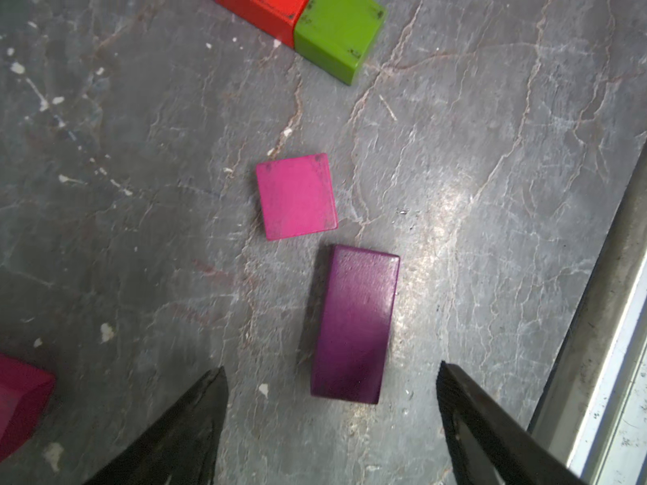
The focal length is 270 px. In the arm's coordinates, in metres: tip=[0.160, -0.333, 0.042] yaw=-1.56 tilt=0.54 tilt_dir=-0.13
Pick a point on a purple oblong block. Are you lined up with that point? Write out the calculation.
Purple oblong block: pixel (354, 323)
Going straight down, the gripper lands at: (329, 365)
Error right in the picture ≈ 0.010 m
Error up in the picture ≈ 0.016 m
Picture right, in the arm's axes = (cos(yaw), sin(yaw)) = (cos(-1.56), sin(-1.56)) = (0.011, -1.000)
Picture up, in the arm's axes = (-sin(yaw), cos(yaw)) = (1.000, 0.011)
Move = error right × picture right + error up × picture up = 0.010 × (0.011, -1.000) + 0.016 × (1.000, 0.011) = (0.016, -0.010) m
Goal = tip + move = (0.160, -0.333) + (0.016, -0.010) = (0.176, -0.343) m
Distance to move = √(0.016² + (-0.010)²) = 0.019 m
Lined up (within 0.02 m)? 0.019 < 0.02, so yes
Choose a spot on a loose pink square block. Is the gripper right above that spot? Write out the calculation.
Loose pink square block: pixel (296, 195)
Going straight down, the gripper lands at: (329, 365)
Error right in the picture ≈ -0.014 m
Error up in the picture ≈ 0.066 m
Picture right, in the arm's axes = (cos(yaw), sin(yaw)) = (cos(-1.56), sin(-1.56)) = (0.011, -1.000)
Picture up, in the arm's axes = (-sin(yaw), cos(yaw)) = (1.000, 0.011)
Move = error right × picture right + error up × picture up = -0.014 × (0.011, -1.000) + 0.066 × (1.000, 0.011) = (0.066, 0.015) m
Goal = tip + move = (0.160, -0.333) + (0.066, 0.015) = (0.226, -0.318) m
Distance to move = √(0.066² + 0.015²) = 0.068 m
Lined up (within 0.02 m)? 0.068 ≥ 0.02, so no
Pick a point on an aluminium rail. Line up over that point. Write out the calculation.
Aluminium rail: pixel (639, 336)
Going straight down, the gripper lands at: (329, 365)
Error right in the picture ≈ 0.162 m
Error up in the picture ≈ 0.002 m
Picture right, in the arm's axes = (cos(yaw), sin(yaw)) = (cos(-1.56), sin(-1.56)) = (0.011, -1.000)
Picture up, in the arm's axes = (-sin(yaw), cos(yaw)) = (1.000, 0.011)
Move = error right × picture right + error up × picture up = 0.162 × (0.011, -1.000) + 0.002 × (1.000, 0.011) = (0.004, -0.162) m
Goal = tip + move = (0.160, -0.333) + (0.004, -0.162) = (0.164, -0.495) m
Distance to move = √(0.004² + (-0.162)²) = 0.162 m
Lined up before moving (within 0.02 m)? 0.162 ≥ 0.02, so no
